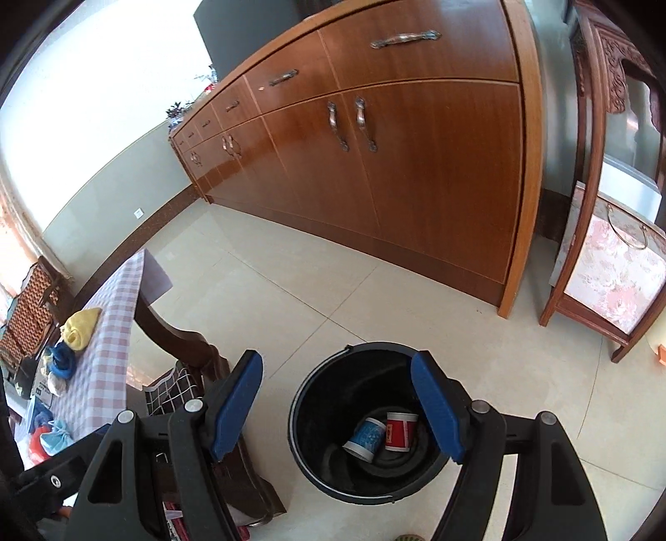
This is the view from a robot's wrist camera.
1. Estimate how far from the lens the point at column 373, row 312 is. I need it in cm. Leave out the unit.
73.4
2. Is the point at column 380, row 198 more in the foreground than the point at column 210, row 193? True or false?
true
3. Judging from the image, how far is the point at column 354, row 147 from the point at column 391, row 463? I need it in cm. Leave out the unit.
73.5
4. Relative to the camera, is the point at column 139, row 426 nearer than the point at column 354, row 147? True or false?
true
5. Estimate how far from the lens the point at column 391, row 463 is. I need it in cm. Leave out the unit.
43.6
6. Quick one: depth of the point at column 155, row 243? I need it in cm. Leave out the unit.
197.8
7. If I drew a straight line from the point at column 155, row 243 to the point at column 210, row 193, how long would it be? I need it in cm. Leave out the unit.
80.5
8. Please determine how far apart the point at column 139, row 426 and the point at column 380, row 198 are. I need it in cm. Leave out the unit.
67.6
